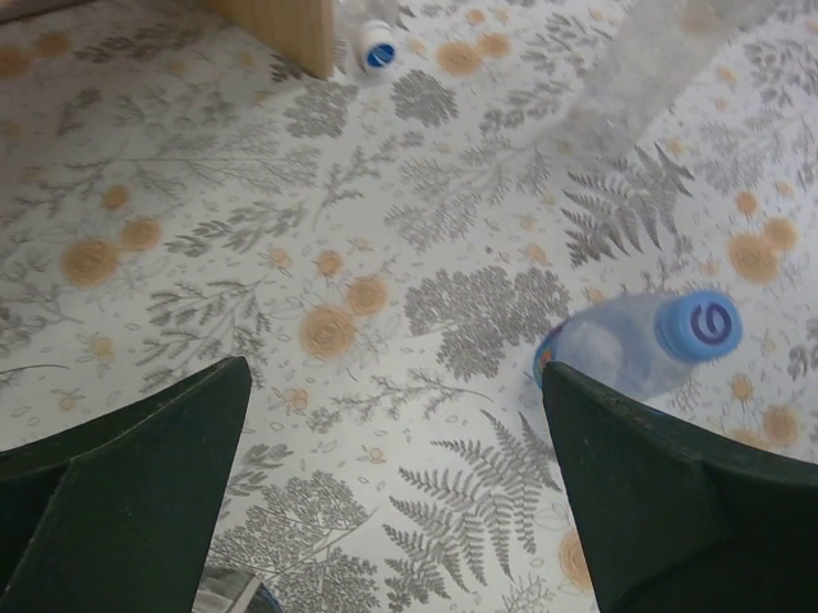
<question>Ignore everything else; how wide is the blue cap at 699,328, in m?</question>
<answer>0.035 meters</answer>
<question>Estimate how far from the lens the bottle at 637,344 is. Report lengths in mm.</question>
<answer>245 millimeters</answer>
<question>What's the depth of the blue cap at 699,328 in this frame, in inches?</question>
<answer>8.5 inches</answer>
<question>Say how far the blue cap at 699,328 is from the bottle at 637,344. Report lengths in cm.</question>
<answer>3.3 centimeters</answer>
